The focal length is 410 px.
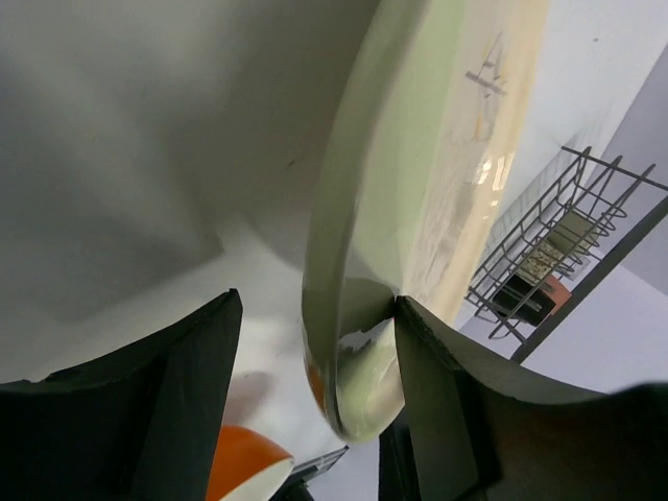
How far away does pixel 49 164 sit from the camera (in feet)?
0.317

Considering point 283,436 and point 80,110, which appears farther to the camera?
point 283,436

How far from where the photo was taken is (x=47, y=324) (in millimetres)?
127

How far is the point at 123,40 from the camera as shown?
0.296 ft

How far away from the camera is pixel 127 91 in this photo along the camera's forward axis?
9.8cm

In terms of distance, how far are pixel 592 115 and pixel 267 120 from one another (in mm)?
434

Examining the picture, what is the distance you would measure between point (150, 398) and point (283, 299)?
14.6 cm

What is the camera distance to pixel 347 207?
103 millimetres

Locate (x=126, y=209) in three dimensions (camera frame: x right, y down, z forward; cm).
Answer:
(-6.1, -1.3, 12.0)

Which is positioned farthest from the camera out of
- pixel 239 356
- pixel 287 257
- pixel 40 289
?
pixel 239 356

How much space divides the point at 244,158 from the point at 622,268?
99.2 centimetres

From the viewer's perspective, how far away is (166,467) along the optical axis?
0.086 metres

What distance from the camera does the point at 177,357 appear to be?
0.300 ft

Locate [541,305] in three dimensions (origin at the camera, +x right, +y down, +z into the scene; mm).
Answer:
(328, 82, 637)

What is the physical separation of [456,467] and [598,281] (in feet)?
1.249

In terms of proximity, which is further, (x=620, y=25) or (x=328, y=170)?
(x=620, y=25)

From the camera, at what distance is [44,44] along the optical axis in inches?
3.19

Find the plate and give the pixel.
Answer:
[438, 188]
